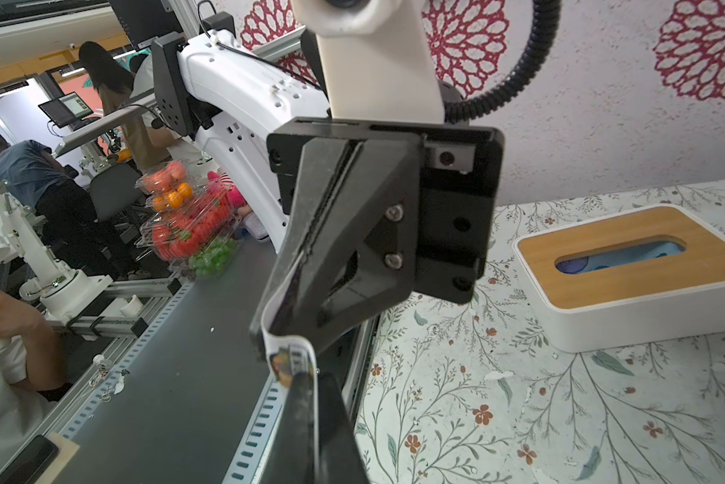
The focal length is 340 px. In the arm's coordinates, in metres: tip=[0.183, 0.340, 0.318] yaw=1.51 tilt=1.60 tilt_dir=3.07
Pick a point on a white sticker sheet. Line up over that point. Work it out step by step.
White sticker sheet: at (288, 357)
Where the gripper would land: (316, 395)
Gap right in the picture ≈ -0.002 m
Gap up in the picture ≈ 0.001 m
Picture right, in the arm's axes = (cos(yaw), sin(yaw)) = (cos(1.51), sin(1.51)) = (0.061, 0.998)
Picture up, in the arm's axes = (-sin(yaw), cos(yaw)) = (-0.998, 0.061)
Move = gap right * picture right + gap up * picture up = -0.002 * (0.061, 0.998) + 0.001 * (-0.998, 0.061) = (-0.001, -0.002) m
Target = tip + move = (0.183, 0.340) + (-0.001, -0.002) = (0.182, 0.338) m
Distance to move = sqrt((-0.001)^2 + (-0.002)^2) = 0.002 m
Lined up before the move (within 0.02 m)? 0.002 < 0.02, so yes
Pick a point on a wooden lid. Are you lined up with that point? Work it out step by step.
Wooden lid: at (639, 266)
Where the gripper would land: (316, 395)
Gap right in the picture ≈ 0.271 m
Gap up in the picture ≈ 0.232 m
Picture right, in the arm's axes = (cos(yaw), sin(yaw)) = (cos(1.51), sin(1.51)) = (0.061, 0.998)
Picture up, in the arm's axes = (-sin(yaw), cos(yaw)) = (-0.998, 0.061)
Move = gap right * picture right + gap up * picture up = 0.271 * (0.061, 0.998) + 0.232 * (-0.998, 0.061) = (-0.215, 0.285) m
Target = tip + move = (0.183, 0.340) + (-0.215, 0.285) = (-0.032, 0.625) m
Distance to move = sqrt((-0.215)^2 + 0.285^2) = 0.357 m
Lined up (within 0.02 m)? 0.357 >= 0.02, so no
